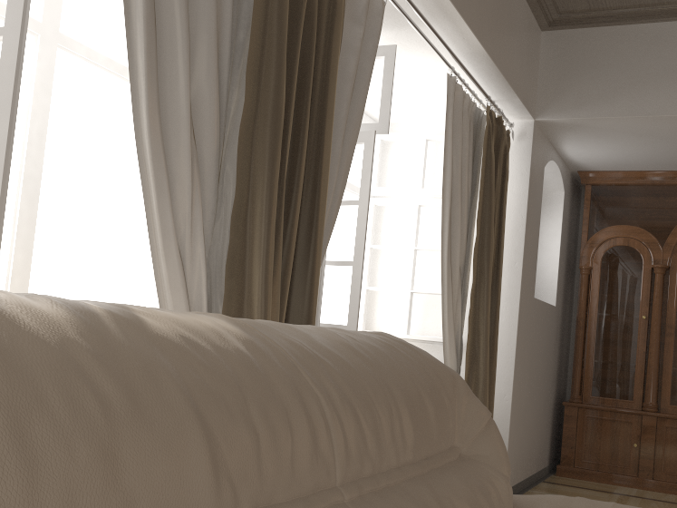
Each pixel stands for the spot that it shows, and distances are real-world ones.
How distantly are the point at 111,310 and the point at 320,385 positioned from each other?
36cm

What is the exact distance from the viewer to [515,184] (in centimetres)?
495

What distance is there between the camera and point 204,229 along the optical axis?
2.19 m

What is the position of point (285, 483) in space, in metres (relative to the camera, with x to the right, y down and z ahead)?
(-0.07, 0.28, 0.98)

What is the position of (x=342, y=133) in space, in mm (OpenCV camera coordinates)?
(12, -419, 2828)

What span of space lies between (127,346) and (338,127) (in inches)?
80.9

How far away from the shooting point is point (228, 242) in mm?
2296

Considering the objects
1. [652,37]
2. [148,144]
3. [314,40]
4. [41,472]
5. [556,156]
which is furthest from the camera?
[556,156]

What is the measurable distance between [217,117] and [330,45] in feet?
1.97

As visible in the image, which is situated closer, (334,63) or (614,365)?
(334,63)

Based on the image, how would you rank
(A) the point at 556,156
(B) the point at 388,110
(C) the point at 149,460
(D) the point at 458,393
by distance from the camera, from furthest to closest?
1. (A) the point at 556,156
2. (B) the point at 388,110
3. (D) the point at 458,393
4. (C) the point at 149,460

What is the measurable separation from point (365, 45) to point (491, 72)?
1.30 m

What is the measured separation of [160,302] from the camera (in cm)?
205

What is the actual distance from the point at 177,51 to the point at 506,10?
2658mm

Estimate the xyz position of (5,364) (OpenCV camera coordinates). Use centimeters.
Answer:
(-28, 9, 68)

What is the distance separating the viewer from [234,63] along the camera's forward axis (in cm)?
227

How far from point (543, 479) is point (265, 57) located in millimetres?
4368

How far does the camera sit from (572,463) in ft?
19.4

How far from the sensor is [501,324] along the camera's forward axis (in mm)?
4871

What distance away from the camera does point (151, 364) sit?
861 millimetres

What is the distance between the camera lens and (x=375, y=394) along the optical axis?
1338mm

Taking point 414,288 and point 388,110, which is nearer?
point 388,110
